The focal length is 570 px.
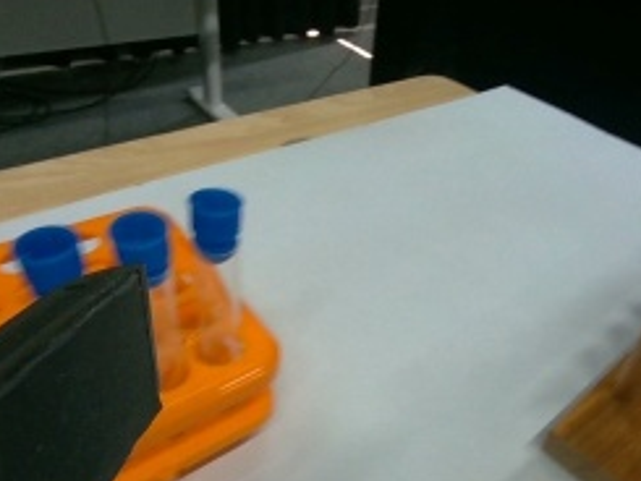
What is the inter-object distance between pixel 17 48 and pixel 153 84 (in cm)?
53.4

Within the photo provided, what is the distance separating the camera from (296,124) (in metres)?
0.530

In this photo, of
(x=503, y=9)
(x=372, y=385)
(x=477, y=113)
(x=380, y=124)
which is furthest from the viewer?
(x=503, y=9)

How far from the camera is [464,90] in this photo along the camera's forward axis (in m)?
0.636

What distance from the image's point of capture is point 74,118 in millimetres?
1793

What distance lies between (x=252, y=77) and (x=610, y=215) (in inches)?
75.55

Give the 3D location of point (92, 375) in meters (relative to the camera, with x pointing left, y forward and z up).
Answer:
(0.028, 0.073, -0.017)

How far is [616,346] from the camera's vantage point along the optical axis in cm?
29.8

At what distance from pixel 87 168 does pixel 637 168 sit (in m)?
0.450

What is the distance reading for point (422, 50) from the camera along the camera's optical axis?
1.517 metres

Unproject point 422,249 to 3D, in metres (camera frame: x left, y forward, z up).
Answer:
(-0.066, 0.358, -0.006)

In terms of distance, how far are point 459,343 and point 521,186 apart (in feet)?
0.617

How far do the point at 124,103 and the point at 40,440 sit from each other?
1.980 m

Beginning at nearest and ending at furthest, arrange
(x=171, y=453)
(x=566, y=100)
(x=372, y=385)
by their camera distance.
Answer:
(x=171, y=453) → (x=372, y=385) → (x=566, y=100)

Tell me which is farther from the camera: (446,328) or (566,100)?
(566,100)

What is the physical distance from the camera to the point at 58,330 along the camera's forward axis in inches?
2.72

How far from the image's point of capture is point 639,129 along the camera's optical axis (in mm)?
985

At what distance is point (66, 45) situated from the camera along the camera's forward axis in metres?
1.606

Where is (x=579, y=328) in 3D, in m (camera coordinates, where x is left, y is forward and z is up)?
(-0.147, 0.307, -0.050)

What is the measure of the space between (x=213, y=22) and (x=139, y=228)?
169.3cm

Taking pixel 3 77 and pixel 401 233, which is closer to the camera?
pixel 401 233

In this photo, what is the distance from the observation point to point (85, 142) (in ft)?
5.536

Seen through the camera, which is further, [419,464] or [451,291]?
[451,291]
